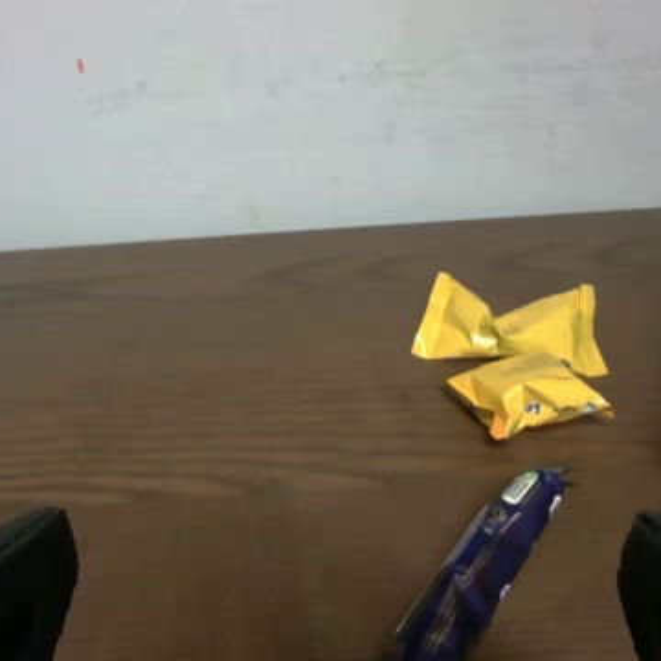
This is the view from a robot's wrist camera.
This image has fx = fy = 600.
Q1. How far laterally do the gripper fingers have to travel to be aligned with the shiny blue plastic snack packet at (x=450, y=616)? Reply in plain English.
A1. For the shiny blue plastic snack packet: 0.041 m to the right.

Q2. how far in front of the tool tip is the shiny blue plastic snack packet, along the approach
Answer in a sentence.
A2. That'd be 0.078 m.

Q3. Given the wrist camera frame, should the end effector be moved up or down to point directly at the shiny blue plastic snack packet? Answer in a sentence.
A3. The gripper should go down.

